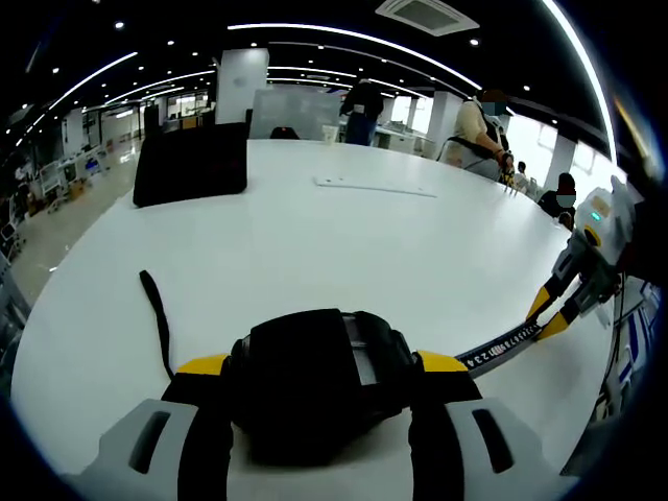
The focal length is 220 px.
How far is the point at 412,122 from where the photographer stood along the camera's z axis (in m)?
5.167

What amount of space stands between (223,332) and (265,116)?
1101mm

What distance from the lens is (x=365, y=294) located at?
21.2 cm

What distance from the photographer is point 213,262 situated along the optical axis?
0.704ft

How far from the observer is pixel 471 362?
0.150 m

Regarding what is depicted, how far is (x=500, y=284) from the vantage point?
0.820 feet

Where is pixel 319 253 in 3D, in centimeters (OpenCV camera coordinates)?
(-1.1, -0.2, 25.4)

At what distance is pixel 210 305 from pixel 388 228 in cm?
26.5

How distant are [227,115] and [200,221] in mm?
4603

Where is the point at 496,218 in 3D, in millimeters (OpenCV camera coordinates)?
(471, -101, 487)

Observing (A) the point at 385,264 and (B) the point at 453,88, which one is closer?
(A) the point at 385,264

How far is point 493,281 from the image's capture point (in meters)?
0.255

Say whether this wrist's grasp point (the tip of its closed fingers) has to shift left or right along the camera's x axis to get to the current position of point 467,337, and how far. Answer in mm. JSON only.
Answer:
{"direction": "right", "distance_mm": 133}

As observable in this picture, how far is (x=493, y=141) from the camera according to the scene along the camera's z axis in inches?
39.47

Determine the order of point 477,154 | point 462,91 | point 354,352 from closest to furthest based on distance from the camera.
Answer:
point 354,352
point 477,154
point 462,91

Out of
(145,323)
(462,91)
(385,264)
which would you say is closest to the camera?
(145,323)

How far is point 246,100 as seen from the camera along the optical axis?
343.4 centimetres

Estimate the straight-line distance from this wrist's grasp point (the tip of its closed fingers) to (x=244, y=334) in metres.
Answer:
0.081

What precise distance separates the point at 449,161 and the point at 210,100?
197.54 inches

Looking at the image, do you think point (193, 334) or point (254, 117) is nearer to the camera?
point (193, 334)

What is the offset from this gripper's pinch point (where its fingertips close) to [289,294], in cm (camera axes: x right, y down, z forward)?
(-4.0, -2.2, 8.2)

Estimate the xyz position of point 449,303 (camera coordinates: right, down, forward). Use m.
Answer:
(0.133, 0.054, 0.215)

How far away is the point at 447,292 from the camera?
22.7 centimetres

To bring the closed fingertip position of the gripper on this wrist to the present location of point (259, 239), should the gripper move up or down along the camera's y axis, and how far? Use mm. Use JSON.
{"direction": "up", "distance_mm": 77}

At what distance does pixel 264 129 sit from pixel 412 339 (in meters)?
1.116

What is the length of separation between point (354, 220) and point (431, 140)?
230.36 inches
